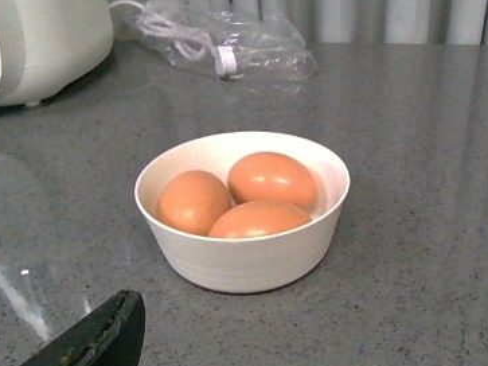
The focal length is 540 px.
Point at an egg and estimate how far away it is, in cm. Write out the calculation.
Location: (256, 218)
Edge pixels: (217, 221), (308, 215)
Span in the image = √((308 - 217)² + (221 - 215)²) = 91 px
Real span ≈ 4.8 cm
Depth = focal length · real span / span in the image = 540 · 4.8 / 91 = 28.5 cm
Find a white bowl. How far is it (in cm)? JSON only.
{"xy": [249, 265], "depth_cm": 26.3}
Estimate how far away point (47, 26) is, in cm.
46.8
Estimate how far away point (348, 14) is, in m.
0.70
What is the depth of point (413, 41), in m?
0.71
